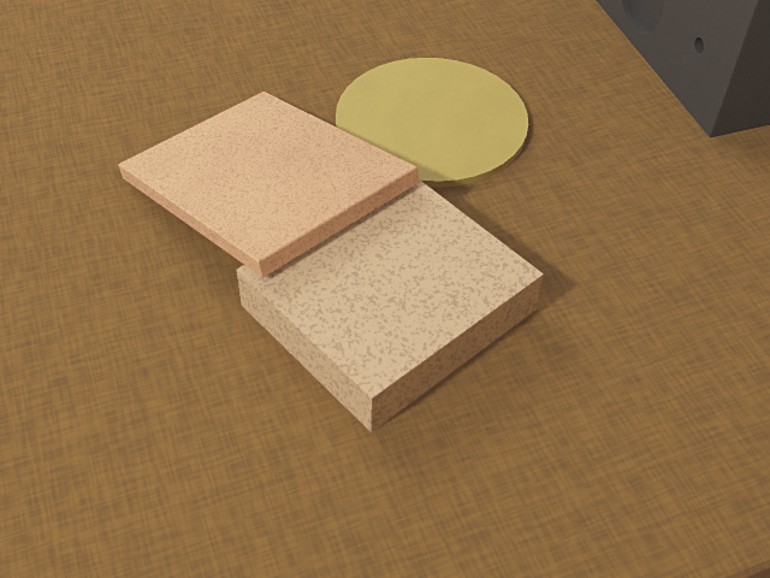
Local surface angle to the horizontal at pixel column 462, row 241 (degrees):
0
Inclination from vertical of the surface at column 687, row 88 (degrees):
0
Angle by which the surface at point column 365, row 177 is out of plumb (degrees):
77
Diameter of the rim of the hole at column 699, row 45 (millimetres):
8
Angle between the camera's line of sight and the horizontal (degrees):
49
